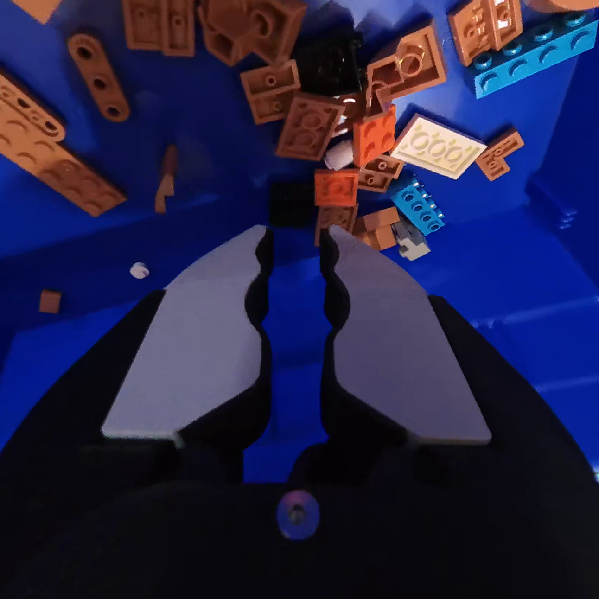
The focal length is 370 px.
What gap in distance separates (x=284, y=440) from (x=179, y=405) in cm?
8.6

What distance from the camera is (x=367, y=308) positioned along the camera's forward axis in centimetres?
9.2

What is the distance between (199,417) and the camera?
6.8cm

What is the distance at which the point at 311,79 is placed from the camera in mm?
102

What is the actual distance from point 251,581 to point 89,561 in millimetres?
20

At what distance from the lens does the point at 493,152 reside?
0.433ft

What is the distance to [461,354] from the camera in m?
0.08

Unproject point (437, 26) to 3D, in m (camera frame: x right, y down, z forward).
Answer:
(0.039, -0.077, 0.096)

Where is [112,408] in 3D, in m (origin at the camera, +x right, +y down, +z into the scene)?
(-0.033, 0.019, 0.070)

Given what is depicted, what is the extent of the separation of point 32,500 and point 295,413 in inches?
3.97

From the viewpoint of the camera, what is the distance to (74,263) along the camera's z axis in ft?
0.52

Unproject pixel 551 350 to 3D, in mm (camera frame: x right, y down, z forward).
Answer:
(91, 17, 139)

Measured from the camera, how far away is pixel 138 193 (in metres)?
0.13

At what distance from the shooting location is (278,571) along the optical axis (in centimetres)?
4.9

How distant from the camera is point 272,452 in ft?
0.48
